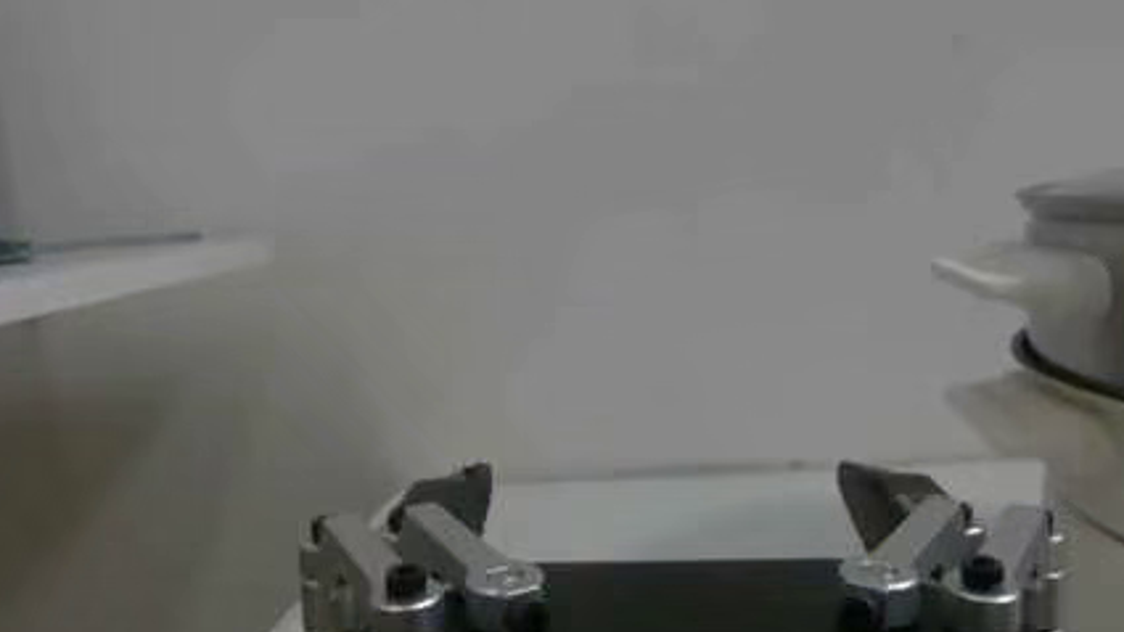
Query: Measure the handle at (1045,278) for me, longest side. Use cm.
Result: 6.9cm
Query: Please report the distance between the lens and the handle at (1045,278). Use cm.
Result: 32.6cm
